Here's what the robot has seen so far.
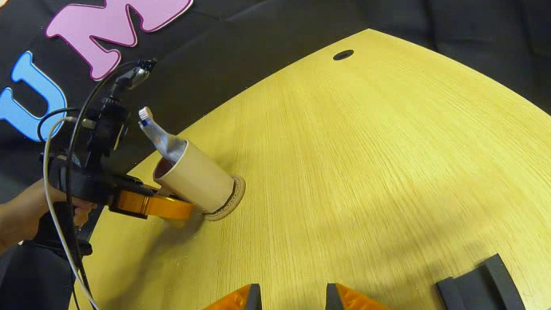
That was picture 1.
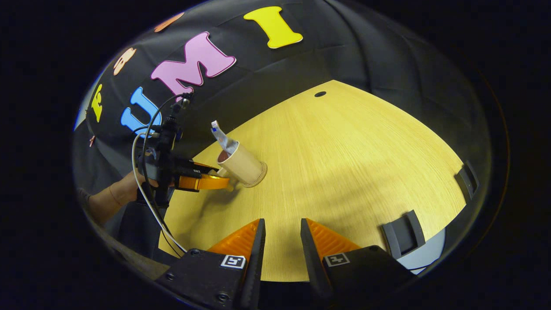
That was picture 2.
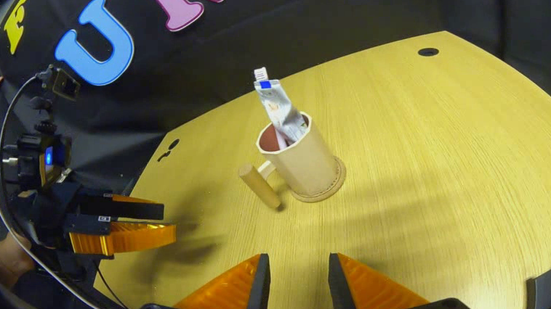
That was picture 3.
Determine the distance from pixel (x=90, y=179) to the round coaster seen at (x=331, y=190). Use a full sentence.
The estimated distance from the round coaster seen at (x=331, y=190) to pixel (x=90, y=179) is 1.109 m.
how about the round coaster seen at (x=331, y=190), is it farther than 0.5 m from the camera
No.
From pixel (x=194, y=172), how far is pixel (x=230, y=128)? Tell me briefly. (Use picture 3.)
Straight-line distance, pixel (x=194, y=172) to pixel (x=230, y=128): 0.171 m.
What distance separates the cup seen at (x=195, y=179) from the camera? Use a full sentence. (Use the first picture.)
The distance from the camera to the cup seen at (x=195, y=179) is 0.325 m.
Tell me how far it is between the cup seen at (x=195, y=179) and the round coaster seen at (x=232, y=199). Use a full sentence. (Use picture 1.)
The cup seen at (x=195, y=179) and the round coaster seen at (x=232, y=199) sit about 0.066 m from each other.
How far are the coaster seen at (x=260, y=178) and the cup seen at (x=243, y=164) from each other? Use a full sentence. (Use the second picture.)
Measured point to point, the coaster seen at (x=260, y=178) and the cup seen at (x=243, y=164) are 0.059 m apart.
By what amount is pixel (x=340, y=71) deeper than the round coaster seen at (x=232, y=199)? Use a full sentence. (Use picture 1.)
Seen from the camera, pixel (x=340, y=71) lies further off than the round coaster seen at (x=232, y=199) by about 0.130 m.
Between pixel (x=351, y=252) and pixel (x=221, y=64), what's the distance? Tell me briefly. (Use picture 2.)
Going straight from pixel (x=351, y=252) to pixel (x=221, y=64) covers 0.721 m.
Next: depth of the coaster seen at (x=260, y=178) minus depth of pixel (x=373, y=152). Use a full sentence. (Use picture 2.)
The coaster seen at (x=260, y=178) sits deeper in the scene than pixel (x=373, y=152), by 0.126 m.
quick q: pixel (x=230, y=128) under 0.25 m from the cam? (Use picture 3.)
No.
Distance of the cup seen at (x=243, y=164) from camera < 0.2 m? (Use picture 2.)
No.
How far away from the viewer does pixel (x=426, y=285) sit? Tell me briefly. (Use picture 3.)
Pixel (x=426, y=285) lies at roughly 0.152 m from the camera.
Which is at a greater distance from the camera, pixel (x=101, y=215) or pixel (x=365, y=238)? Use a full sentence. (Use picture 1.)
Between pixel (x=101, y=215) and pixel (x=365, y=238), the greater distance from the camera belongs to pixel (x=101, y=215).
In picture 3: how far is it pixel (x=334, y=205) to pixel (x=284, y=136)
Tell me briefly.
Going straight from pixel (x=334, y=205) to pixel (x=284, y=136) covers 0.118 m.
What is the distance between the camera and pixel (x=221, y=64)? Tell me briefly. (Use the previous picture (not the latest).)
Pixel (x=221, y=64) is at a depth of 0.467 m.
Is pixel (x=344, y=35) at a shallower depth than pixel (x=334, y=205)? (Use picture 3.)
No.
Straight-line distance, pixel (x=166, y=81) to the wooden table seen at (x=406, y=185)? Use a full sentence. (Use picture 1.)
The real-world distance between pixel (x=166, y=81) and the wooden table seen at (x=406, y=185) is approximately 0.679 m.
